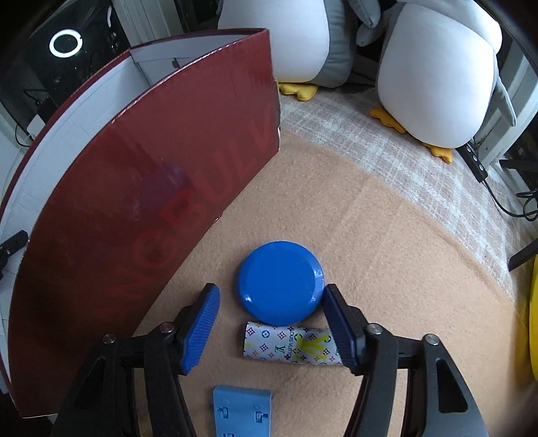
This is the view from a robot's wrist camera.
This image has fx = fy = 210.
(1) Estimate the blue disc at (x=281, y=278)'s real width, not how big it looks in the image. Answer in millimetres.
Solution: 49 mm
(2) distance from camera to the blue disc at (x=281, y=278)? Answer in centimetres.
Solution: 11.4 cm
